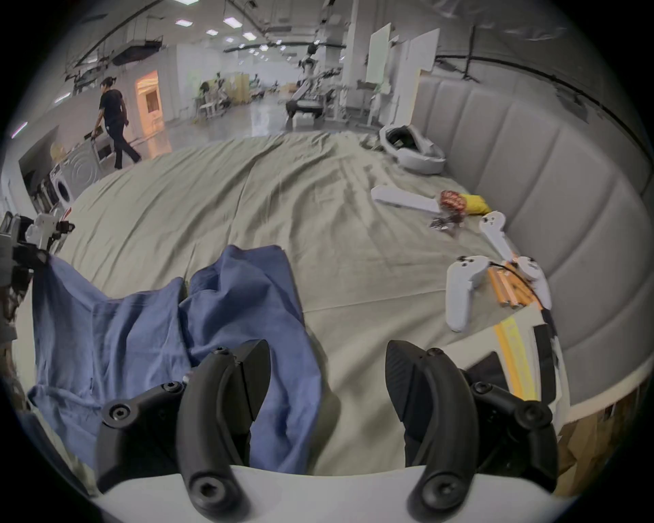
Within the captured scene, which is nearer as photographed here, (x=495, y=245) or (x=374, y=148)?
(x=495, y=245)

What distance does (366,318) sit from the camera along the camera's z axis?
21.7 centimetres

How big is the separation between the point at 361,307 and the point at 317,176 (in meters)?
0.319

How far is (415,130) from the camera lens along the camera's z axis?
0.506 meters

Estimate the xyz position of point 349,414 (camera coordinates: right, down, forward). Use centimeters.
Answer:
(2.2, 14.7, 14.9)

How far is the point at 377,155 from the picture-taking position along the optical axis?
543 mm

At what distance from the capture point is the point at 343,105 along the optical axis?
122.50 inches

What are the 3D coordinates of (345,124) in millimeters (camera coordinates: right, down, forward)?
(319, -2427, 2856)

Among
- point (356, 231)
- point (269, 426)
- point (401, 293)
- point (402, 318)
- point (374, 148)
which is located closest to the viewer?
point (269, 426)

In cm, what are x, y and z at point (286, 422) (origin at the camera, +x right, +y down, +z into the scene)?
(-3.8, 14.9, 13.8)

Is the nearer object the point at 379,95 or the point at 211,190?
the point at 211,190

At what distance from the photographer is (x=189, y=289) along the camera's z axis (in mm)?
212

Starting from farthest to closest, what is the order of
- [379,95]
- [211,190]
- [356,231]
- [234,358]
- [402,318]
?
1. [379,95]
2. [211,190]
3. [356,231]
4. [402,318]
5. [234,358]

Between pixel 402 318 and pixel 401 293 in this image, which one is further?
pixel 401 293

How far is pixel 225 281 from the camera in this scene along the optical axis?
0.210 metres

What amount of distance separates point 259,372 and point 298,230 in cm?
23.6

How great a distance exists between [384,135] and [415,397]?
2.312ft

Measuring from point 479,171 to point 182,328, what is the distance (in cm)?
71.2

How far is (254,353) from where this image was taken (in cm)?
8.9

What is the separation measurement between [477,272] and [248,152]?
0.653m

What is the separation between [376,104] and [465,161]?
12.267ft

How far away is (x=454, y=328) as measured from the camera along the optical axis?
20.5cm

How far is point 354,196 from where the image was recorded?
1.225 feet
